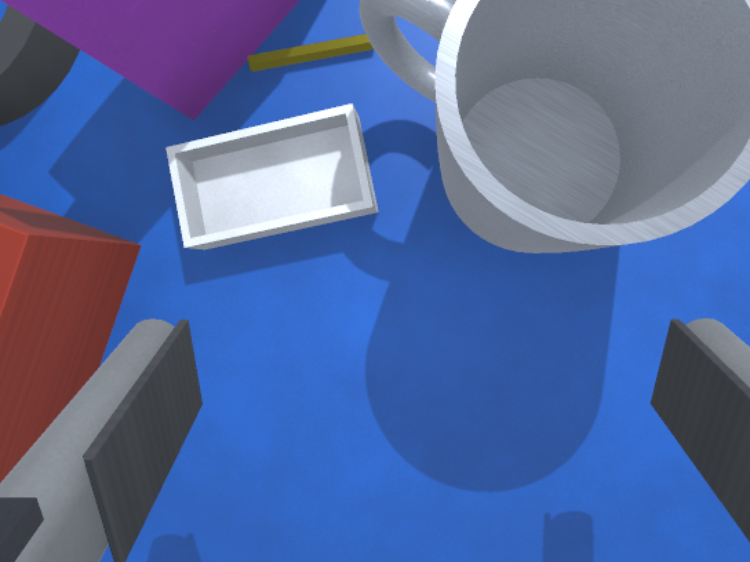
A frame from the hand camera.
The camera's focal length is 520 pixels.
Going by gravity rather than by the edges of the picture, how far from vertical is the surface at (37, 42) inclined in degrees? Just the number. 0
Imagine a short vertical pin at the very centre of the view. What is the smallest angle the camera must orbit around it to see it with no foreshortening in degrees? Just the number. 83
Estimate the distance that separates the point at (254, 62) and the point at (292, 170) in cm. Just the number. 4.4
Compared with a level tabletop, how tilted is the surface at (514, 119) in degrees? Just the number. 0
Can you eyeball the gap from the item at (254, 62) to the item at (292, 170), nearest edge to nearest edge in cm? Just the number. 2.4
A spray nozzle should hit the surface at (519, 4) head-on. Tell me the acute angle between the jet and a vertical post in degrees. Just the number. 90
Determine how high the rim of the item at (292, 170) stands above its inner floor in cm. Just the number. 1.4
